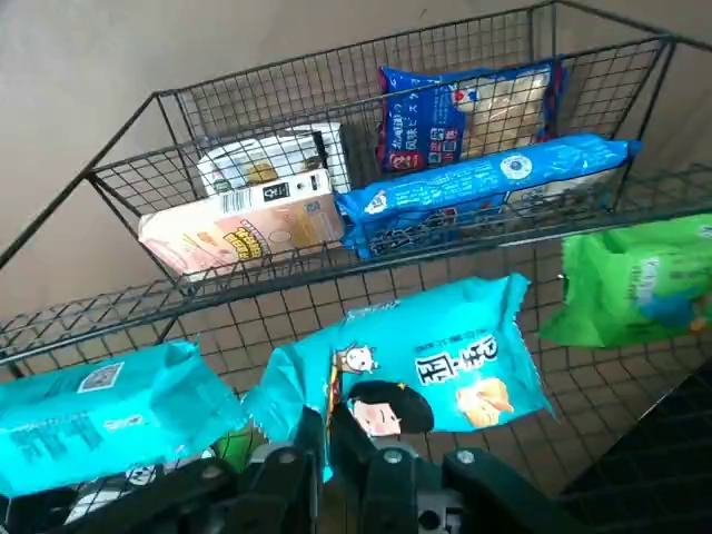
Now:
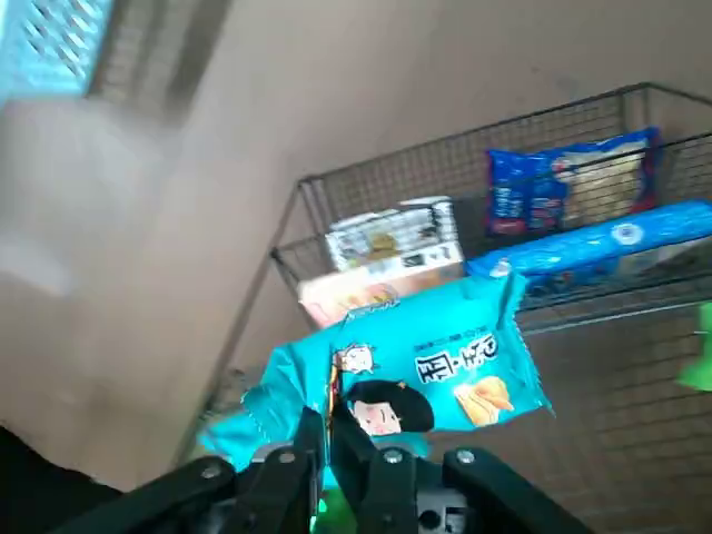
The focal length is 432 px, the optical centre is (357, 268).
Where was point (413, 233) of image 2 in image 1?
[295, 163]
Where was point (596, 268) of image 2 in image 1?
[481, 205]
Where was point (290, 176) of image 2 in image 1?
[150, 88]
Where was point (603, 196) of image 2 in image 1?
[504, 129]
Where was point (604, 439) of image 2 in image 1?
hidden
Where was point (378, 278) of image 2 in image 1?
[235, 211]
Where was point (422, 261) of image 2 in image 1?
[285, 192]
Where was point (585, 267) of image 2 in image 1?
[470, 204]
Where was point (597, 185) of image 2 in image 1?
[499, 116]
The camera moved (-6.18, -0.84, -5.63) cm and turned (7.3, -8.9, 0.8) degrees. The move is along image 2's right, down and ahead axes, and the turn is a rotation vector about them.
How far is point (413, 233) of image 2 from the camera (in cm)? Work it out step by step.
Match in image 1: (295, 163)
Lens distortion: small
With the camera's turn undone = (295, 163) rotated by (-7.3, 8.9, -0.8) degrees = (362, 221)
Disparity in x = 362 − 413 = -51 px
Pixels from centre = 362 − 357 = 5 px
Depth = (focal length × move right − pixels from centre × move ahead) ÷ disparity = (432 × (-6.18) − 5 × (-5.63)) ÷ (-51) = (-2669.76 − (-28.15)) ÷ (-51) = -2641.61 ÷ (-51) = 51.8 cm
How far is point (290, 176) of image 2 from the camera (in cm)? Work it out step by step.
Match in image 1: (150, 88)
Lens distortion: small
With the camera's turn undone = (150, 88) rotated by (-7.3, 8.9, -0.8) degrees = (232, 160)
Disparity in x = 232 − 290 = -58 px
Pixels from centre = 232 − 357 = -125 px
Depth = (focal length × move right − pixels from centre × move ahead) ÷ disparity = (432 × (-6.18) − (-125) × (-5.63)) ÷ (-58) = (-2669.76 − 703.75) ÷ (-58) = -3373.51 ÷ (-58) = 58.2 cm
